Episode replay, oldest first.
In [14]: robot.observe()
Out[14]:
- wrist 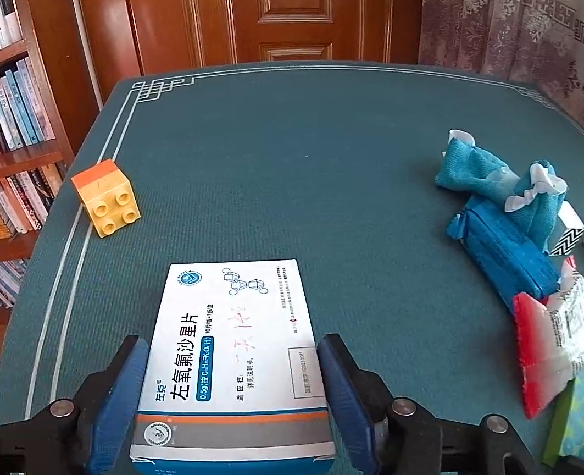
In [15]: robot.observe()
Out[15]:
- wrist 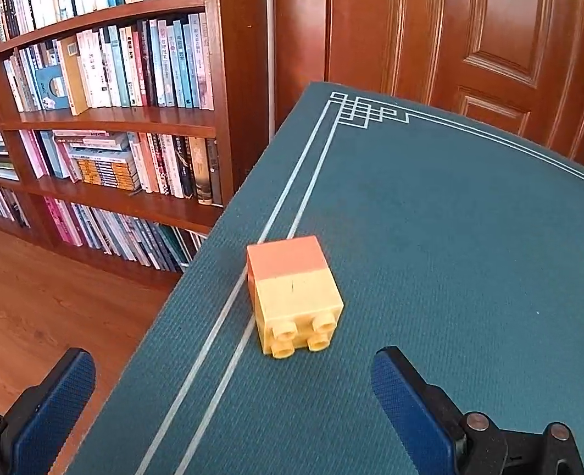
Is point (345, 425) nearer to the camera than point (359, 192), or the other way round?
Point (345, 425).
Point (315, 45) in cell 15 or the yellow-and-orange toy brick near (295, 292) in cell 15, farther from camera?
Point (315, 45) in cell 15.
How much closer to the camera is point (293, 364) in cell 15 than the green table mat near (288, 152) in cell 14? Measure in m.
0.127 m.
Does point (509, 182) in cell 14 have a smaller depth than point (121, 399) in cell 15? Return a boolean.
False
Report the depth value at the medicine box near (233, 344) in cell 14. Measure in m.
0.117 m.
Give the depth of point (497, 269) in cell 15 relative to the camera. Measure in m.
0.187 m.
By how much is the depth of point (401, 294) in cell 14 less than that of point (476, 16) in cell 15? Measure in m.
0.322 m.
